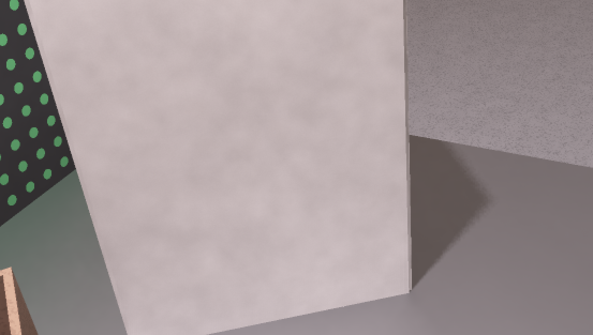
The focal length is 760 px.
Looking at the point at (86, 168) and the point at (421, 103), the camera sits closer to the point at (86, 168).
The camera depth at the point at (265, 2) is 562 mm.
The camera depth at the point at (138, 259) is 661 mm.
Along the camera's viewing axis, the point at (149, 303) is 689 mm out.
